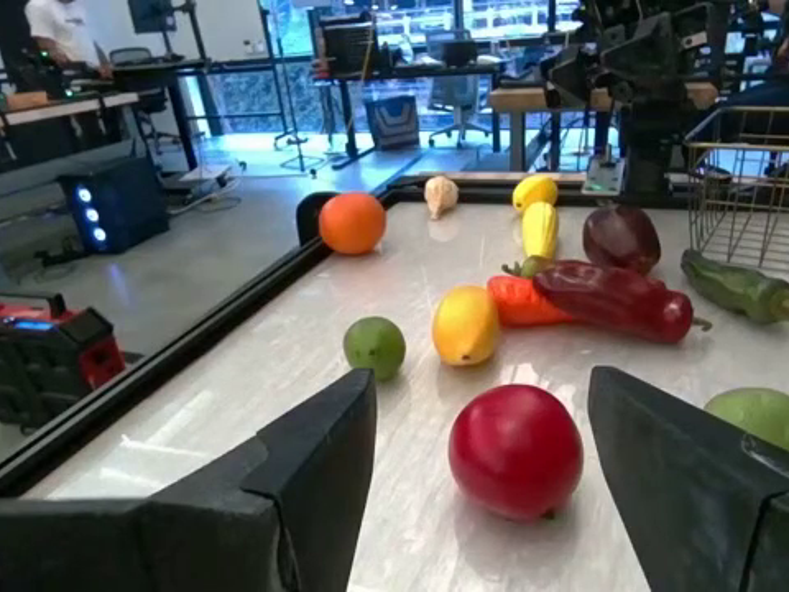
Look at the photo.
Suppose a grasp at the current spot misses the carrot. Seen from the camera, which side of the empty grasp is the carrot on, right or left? right
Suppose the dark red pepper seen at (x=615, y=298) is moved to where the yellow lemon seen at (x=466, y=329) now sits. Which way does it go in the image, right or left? left
